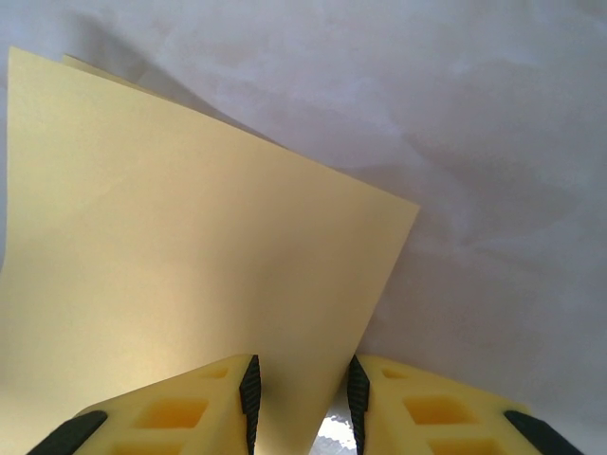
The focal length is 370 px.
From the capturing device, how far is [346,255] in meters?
0.089

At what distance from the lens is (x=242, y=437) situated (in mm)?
79

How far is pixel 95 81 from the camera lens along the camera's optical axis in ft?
0.296

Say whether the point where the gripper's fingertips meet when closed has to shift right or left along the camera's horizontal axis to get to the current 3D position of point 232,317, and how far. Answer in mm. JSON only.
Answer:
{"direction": "left", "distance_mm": 19}

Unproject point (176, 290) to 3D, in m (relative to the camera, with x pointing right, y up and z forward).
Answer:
(-0.033, -0.015, 0.096)

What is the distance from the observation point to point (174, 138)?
90 mm

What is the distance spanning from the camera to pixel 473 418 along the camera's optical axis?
0.203 feet

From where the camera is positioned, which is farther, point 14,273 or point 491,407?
point 14,273

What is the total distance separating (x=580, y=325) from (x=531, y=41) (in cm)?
6.5

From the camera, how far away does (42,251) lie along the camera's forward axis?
100 millimetres

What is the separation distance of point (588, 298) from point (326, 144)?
7.0 cm

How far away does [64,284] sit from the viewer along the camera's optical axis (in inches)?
3.95

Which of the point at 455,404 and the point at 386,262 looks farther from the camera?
the point at 386,262

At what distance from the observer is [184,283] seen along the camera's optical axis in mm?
96

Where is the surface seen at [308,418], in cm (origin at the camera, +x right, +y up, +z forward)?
(0.1, -4.8, 9.6)

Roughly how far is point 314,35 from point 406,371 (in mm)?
77

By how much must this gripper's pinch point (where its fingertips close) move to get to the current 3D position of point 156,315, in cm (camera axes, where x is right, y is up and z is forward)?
(-3.9, 1.3, 0.5)

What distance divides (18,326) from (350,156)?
0.337ft

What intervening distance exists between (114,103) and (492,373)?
0.113m

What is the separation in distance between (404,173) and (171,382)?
67mm

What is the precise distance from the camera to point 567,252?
0.084 meters

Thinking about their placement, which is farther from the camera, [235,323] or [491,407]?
[235,323]

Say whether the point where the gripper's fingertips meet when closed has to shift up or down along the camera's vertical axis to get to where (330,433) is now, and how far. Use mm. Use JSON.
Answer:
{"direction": "down", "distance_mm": 17}

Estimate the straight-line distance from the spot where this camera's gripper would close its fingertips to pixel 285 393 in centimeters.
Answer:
0.9

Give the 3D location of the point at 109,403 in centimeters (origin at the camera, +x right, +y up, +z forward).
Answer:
(-3.5, -3.1, 6.7)
